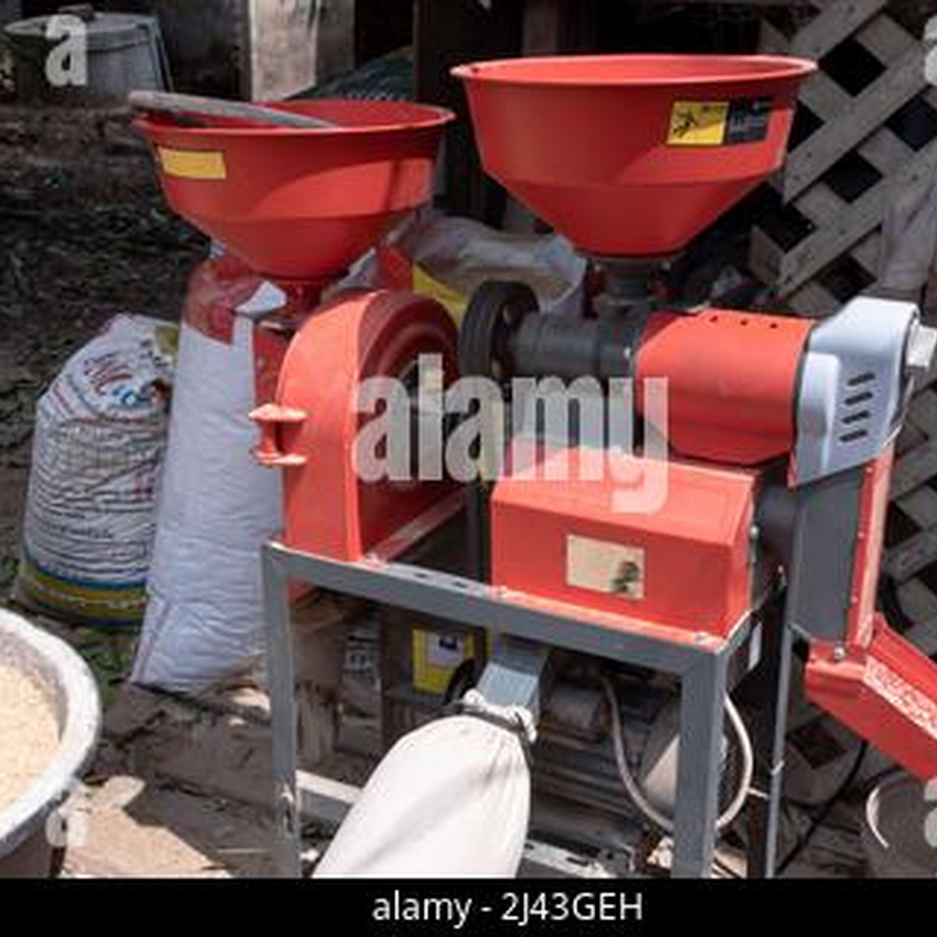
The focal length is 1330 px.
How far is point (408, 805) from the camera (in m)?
1.446
